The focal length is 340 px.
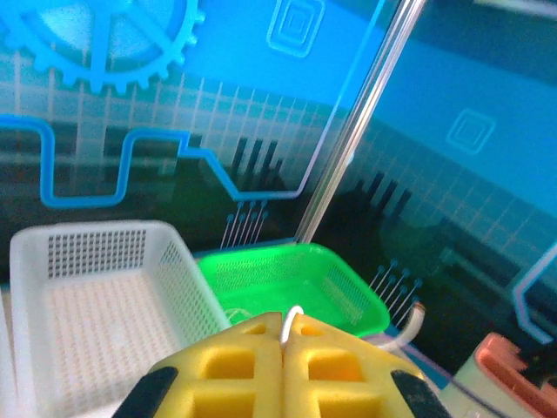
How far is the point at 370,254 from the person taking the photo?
89.0 cm

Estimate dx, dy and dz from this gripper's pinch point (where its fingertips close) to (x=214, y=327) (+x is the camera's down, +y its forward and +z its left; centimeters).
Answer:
(15.4, 44.1, 10.2)

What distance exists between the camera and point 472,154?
27.22 inches

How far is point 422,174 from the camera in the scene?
2.538 ft

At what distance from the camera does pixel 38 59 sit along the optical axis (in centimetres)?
44.2

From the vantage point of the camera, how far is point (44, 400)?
1.385 ft

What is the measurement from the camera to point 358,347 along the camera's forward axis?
0.235ft

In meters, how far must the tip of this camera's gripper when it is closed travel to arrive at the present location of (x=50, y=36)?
0.523

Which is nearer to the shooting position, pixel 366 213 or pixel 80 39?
pixel 80 39

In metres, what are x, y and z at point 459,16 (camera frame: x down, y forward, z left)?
(-0.393, 0.687, -0.372)

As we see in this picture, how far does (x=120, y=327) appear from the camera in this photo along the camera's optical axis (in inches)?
22.27

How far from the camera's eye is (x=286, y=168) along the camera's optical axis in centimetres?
85.3

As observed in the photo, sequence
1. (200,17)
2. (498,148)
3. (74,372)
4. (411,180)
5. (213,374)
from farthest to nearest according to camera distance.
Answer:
(411,180), (498,148), (200,17), (74,372), (213,374)

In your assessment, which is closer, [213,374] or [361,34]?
[213,374]

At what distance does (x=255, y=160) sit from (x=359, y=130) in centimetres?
29.2

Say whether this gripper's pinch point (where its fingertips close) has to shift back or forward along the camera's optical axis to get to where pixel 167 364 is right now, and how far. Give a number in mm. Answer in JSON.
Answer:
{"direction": "back", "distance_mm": 28}

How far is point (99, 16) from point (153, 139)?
0.664ft

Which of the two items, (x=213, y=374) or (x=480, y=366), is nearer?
(x=213, y=374)

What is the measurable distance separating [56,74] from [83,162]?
140 millimetres

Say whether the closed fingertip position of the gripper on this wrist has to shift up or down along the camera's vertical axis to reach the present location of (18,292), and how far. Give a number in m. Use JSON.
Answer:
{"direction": "down", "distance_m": 0.078}

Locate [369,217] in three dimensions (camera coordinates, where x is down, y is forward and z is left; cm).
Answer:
(2.3, 88.5, -23.8)

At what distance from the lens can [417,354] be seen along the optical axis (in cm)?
78.7

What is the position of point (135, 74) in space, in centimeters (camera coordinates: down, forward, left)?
(-20.8, 52.2, 22.2)

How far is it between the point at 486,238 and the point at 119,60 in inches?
29.14

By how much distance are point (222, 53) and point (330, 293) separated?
575 mm

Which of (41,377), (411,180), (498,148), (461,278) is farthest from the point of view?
(411,180)
